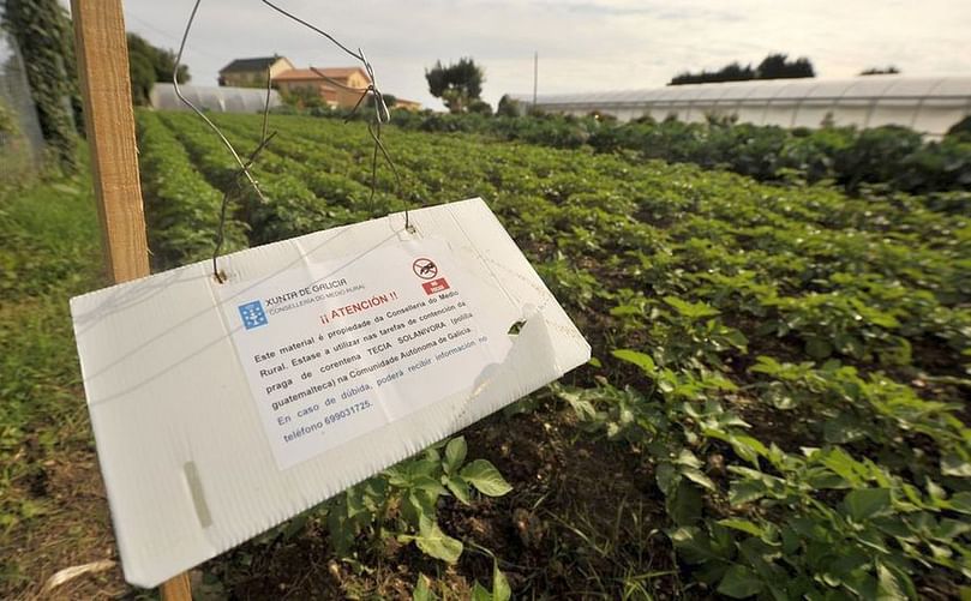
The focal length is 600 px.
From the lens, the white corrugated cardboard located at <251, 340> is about 24.0 in away.
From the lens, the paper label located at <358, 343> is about 25.6 in away.
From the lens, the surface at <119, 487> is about 20.9 in away.
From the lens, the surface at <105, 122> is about 25.0 in away.
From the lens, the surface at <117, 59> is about 24.8 in away.
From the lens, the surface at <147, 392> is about 22.1 in away.
